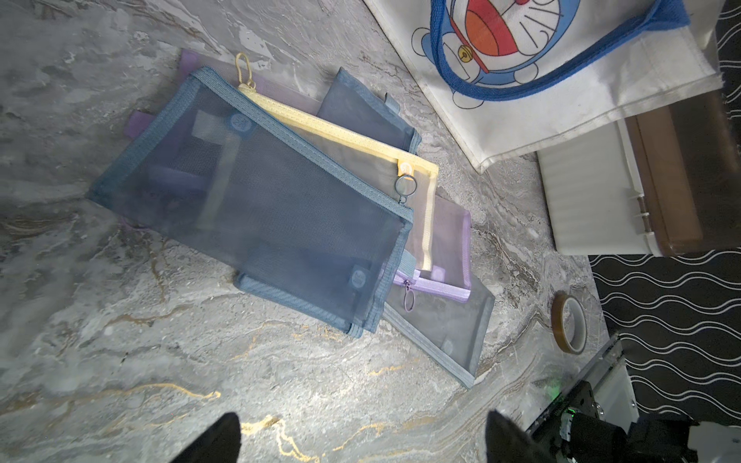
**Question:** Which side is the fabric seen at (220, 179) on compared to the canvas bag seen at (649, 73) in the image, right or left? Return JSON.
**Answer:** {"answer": "left"}

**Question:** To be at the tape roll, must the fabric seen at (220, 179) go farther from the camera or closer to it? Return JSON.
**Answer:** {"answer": "farther"}

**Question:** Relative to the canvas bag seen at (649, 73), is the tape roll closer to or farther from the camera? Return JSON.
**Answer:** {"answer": "farther"}

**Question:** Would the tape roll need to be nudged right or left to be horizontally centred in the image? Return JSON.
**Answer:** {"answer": "left"}

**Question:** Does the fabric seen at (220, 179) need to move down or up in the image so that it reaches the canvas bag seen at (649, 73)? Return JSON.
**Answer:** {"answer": "up"}

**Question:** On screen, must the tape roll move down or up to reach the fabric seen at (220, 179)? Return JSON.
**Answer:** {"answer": "up"}

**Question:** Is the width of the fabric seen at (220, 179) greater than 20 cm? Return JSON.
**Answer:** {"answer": false}

